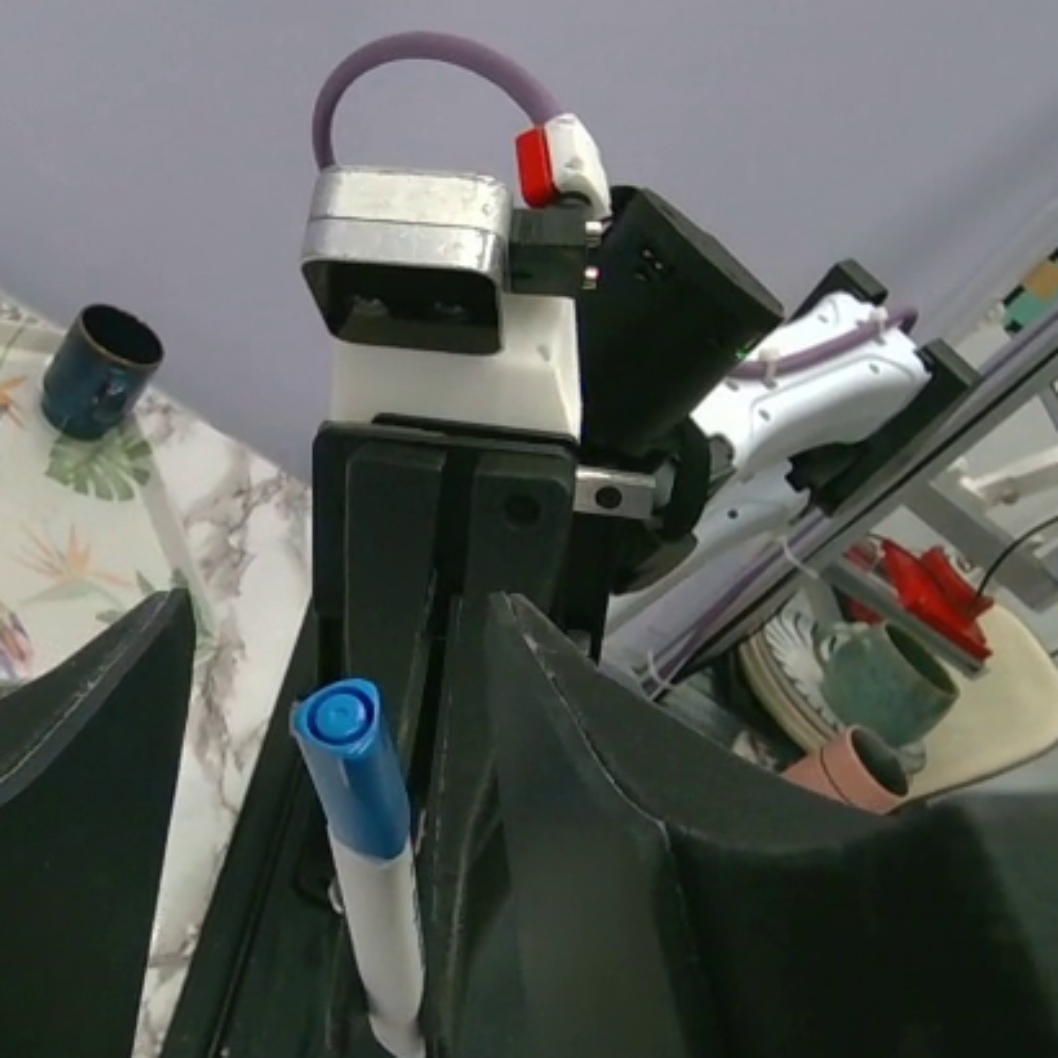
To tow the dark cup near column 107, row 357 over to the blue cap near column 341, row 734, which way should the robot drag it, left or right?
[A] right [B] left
A
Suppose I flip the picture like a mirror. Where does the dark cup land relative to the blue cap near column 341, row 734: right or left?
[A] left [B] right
B
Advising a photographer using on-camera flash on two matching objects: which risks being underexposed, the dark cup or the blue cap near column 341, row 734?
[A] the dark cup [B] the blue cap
A
